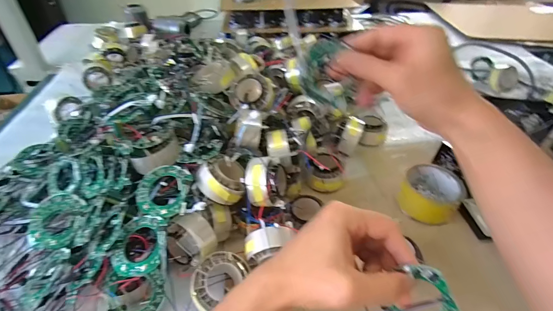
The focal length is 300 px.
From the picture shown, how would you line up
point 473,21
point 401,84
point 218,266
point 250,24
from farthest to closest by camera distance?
point 473,21
point 250,24
point 218,266
point 401,84

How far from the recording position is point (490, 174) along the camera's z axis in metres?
0.262

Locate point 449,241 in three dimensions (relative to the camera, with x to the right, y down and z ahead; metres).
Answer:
(0.253, 0.126, 0.440)

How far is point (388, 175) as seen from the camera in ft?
1.748

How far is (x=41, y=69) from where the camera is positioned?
0.812 meters

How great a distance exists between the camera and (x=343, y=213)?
0.814 feet

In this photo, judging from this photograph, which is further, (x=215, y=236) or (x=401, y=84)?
(x=215, y=236)

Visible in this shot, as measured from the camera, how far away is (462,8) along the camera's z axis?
57.15 inches

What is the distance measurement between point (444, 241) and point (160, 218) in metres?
0.396

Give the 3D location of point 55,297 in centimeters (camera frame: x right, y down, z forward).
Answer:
(-25.5, 16.4, 34.7)

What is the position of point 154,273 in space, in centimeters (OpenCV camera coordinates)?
(-14.0, 13.6, 34.6)

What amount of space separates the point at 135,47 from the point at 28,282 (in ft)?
2.095

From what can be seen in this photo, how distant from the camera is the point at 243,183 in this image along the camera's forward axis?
382 mm

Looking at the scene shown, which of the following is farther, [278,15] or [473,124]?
[278,15]

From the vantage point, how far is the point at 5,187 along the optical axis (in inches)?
18.63

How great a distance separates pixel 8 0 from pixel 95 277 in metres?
0.769

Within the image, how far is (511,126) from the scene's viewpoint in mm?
253

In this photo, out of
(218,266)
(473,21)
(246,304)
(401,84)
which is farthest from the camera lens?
(473,21)

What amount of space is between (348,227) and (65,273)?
0.329 metres

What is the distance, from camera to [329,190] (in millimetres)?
489

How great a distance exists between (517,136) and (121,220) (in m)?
0.403

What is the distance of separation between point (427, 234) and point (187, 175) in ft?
1.176
